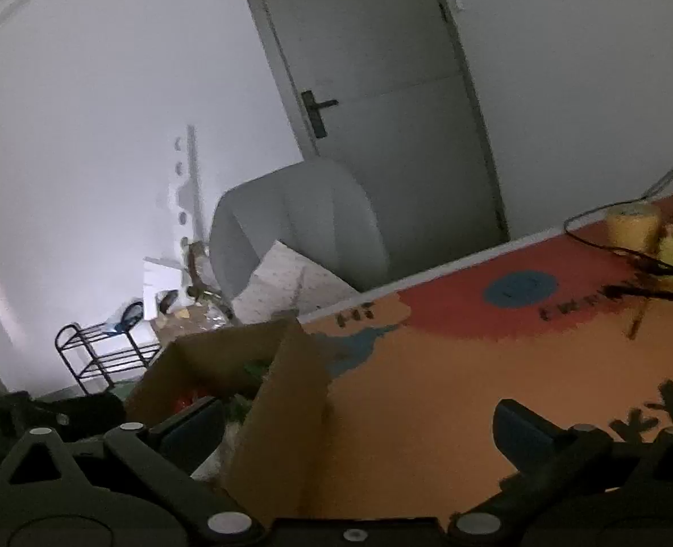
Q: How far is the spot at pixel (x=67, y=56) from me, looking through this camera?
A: Roughly 164.7 centimetres.
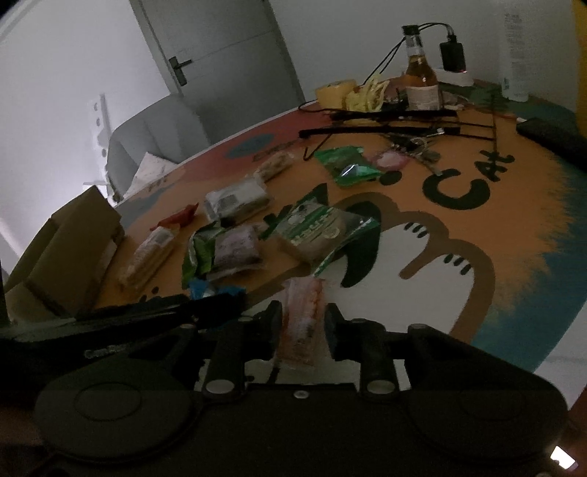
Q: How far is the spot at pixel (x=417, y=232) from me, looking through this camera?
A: Roughly 20.3 centimetres.
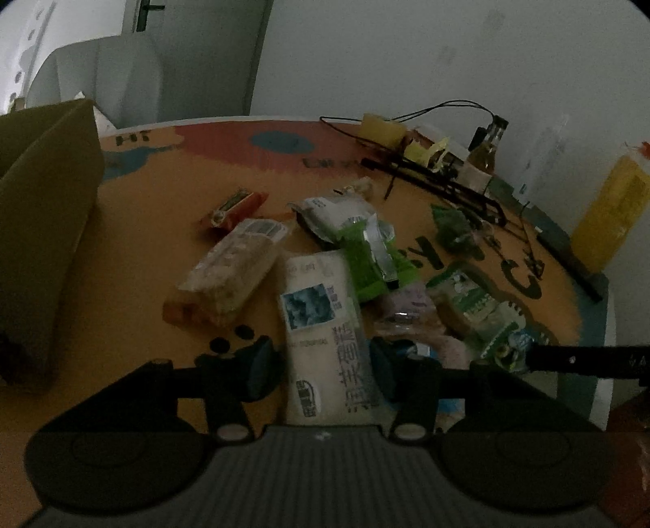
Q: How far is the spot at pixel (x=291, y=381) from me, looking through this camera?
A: Roughly 13.7 centimetres.
